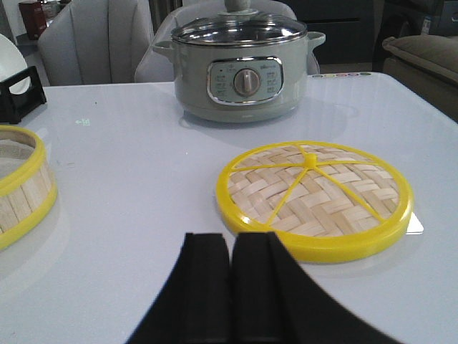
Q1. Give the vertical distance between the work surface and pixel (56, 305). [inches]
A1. ~0.0 inches

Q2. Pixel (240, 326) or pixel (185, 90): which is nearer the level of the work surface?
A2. Pixel (185, 90)

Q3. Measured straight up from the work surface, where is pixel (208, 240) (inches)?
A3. ~6.9 inches

